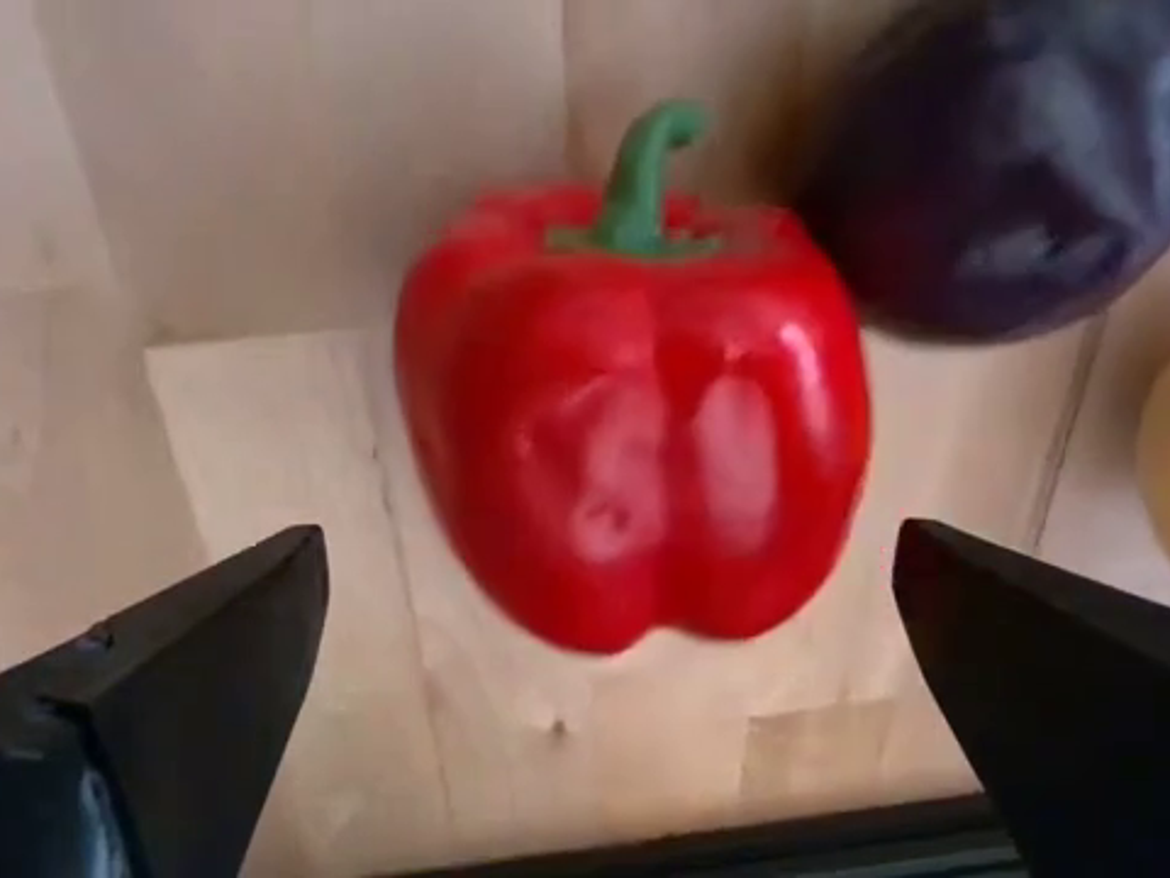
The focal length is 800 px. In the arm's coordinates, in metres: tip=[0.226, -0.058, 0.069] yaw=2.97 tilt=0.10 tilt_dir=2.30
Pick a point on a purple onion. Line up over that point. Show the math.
Purple onion: pixel (1017, 147)
Where the gripper would land: (592, 544)
Error right in the picture ≈ 0.068 m
Error up in the picture ≈ 0.053 m
Picture right, in the arm's axes = (cos(yaw), sin(yaw)) = (cos(2.97), sin(2.97)) = (-0.985, 0.171)
Picture up, in the arm's axes = (-sin(yaw), cos(yaw)) = (-0.171, -0.985)
Move = error right · picture right + error up · picture up = 0.068 · (-0.985, 0.171) + 0.053 · (-0.171, -0.985) = (-0.076, -0.041) m
Target = tip + move = (0.226, -0.058) + (-0.076, -0.041) = (0.150, -0.099) m
Length of the move = √((-0.076)² + (-0.041)²) = 0.086 m
Lined up already (within 0.02 m)? 0.086 ≥ 0.02, so no
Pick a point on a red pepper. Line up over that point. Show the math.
Red pepper: pixel (627, 415)
Where the gripper would land: (592, 544)
Error right in the picture ≈ 0.005 m
Error up in the picture ≈ 0.020 m
Picture right, in the arm's axes = (cos(yaw), sin(yaw)) = (cos(2.97), sin(2.97)) = (-0.985, 0.171)
Picture up, in the arm's axes = (-sin(yaw), cos(yaw)) = (-0.171, -0.985)
Move = error right · picture right + error up · picture up = 0.005 · (-0.985, 0.171) + 0.020 · (-0.171, -0.985) = (-0.008, -0.019) m
Target = tip + move = (0.226, -0.058) + (-0.008, -0.019) = (0.218, -0.077) m
Length of the move = √((-0.008)² + (-0.019)²) = 0.021 m
Lined up already (within 0.02 m)? 0.021 ≥ 0.02, so no
